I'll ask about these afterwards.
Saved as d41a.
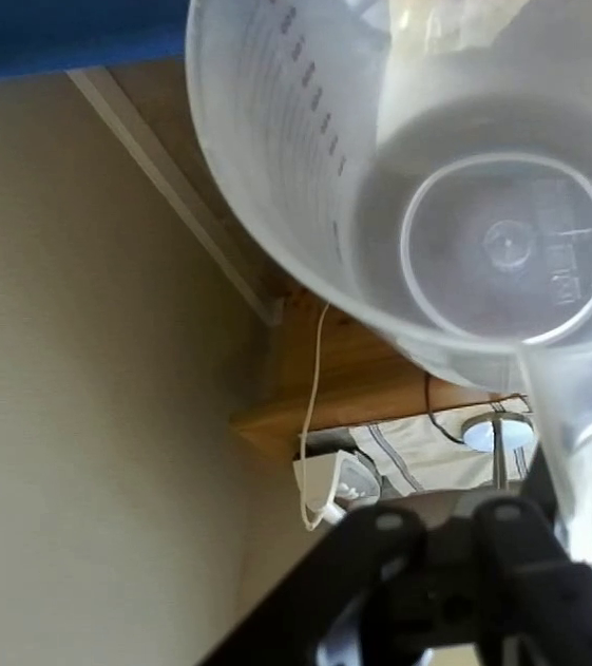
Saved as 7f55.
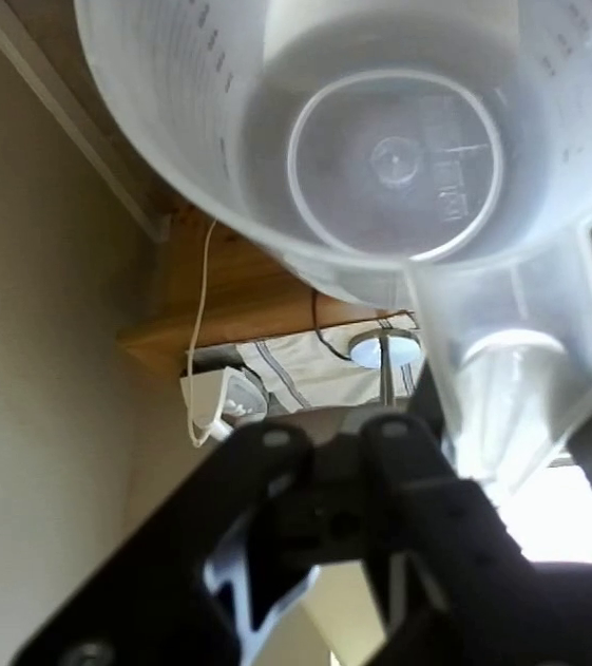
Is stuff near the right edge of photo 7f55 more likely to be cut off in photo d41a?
Yes.
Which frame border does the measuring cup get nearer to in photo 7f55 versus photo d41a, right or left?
Left.
